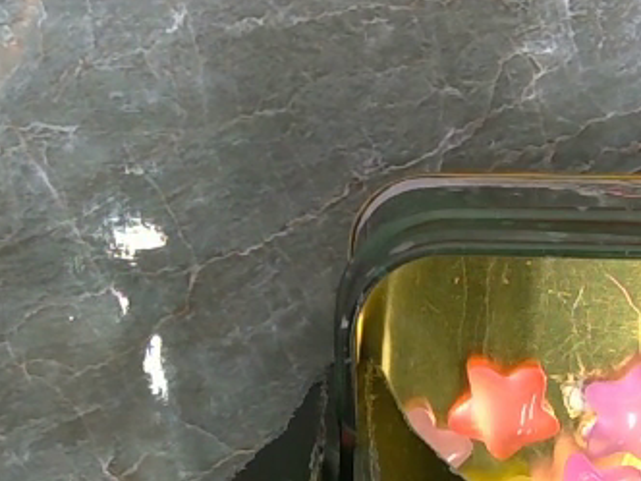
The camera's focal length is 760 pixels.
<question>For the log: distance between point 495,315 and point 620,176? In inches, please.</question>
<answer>1.6</answer>
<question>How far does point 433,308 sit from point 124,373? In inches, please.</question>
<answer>2.7</answer>
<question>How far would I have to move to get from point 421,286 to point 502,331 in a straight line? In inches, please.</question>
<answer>0.8</answer>
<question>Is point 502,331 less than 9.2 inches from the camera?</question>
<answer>yes</answer>
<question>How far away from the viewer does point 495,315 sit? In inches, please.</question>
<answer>6.5</answer>
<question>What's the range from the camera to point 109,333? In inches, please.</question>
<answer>6.5</answer>
